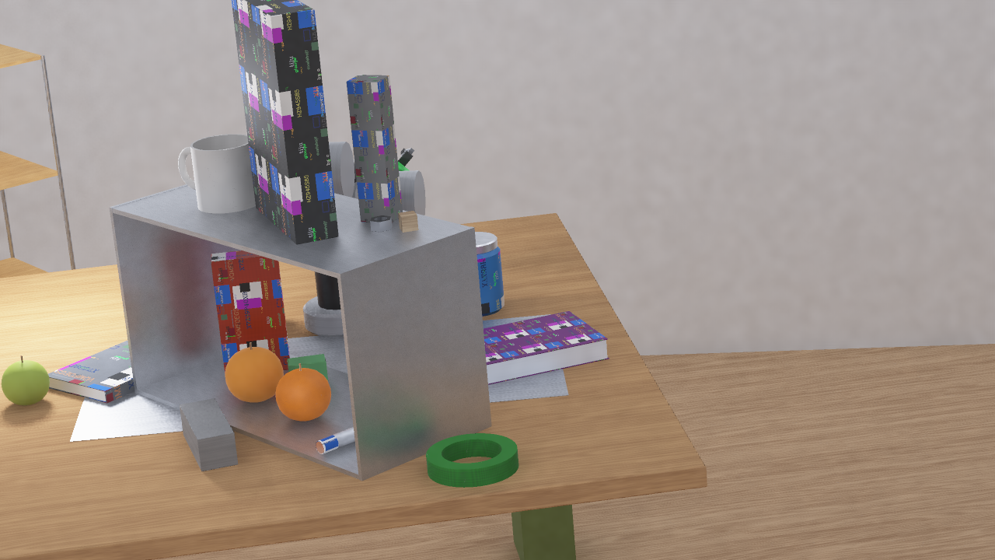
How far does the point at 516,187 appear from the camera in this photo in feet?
18.94

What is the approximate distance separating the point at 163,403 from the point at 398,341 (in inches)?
18.56

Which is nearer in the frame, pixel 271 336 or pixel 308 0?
pixel 271 336

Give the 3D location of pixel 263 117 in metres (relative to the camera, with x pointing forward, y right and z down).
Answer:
(2.930, -0.300, -0.209)

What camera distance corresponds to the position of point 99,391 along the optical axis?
3191 millimetres

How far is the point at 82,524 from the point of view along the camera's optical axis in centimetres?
279.6

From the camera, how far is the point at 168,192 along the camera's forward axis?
3.18m

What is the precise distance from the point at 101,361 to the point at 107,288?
1.312 feet

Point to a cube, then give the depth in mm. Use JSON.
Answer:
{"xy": [408, 221], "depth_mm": 2907}

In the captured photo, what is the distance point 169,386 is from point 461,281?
536 mm

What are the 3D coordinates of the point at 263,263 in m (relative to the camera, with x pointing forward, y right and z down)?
(3.182, -0.327, -0.023)

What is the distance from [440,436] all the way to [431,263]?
232mm

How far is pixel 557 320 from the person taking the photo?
3.27 meters

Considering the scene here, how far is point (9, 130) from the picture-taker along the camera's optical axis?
5883 millimetres

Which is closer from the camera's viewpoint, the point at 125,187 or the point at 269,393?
the point at 269,393

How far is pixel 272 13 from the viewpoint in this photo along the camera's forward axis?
2.82 metres

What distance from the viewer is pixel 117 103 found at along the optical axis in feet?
19.11

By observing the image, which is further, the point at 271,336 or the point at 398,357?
the point at 271,336
